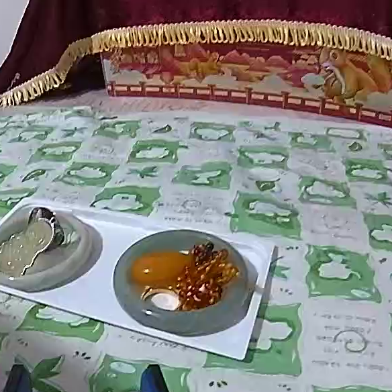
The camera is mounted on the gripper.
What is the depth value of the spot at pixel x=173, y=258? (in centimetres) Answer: 21.7 centimetres.
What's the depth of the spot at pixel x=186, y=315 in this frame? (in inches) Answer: 7.3 inches.
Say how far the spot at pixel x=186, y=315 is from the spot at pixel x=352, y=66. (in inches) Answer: 15.6 inches.
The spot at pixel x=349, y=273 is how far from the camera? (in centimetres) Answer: 22.4 centimetres.
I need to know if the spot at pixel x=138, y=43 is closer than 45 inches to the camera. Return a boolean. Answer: True
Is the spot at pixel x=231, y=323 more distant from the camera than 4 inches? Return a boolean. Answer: True
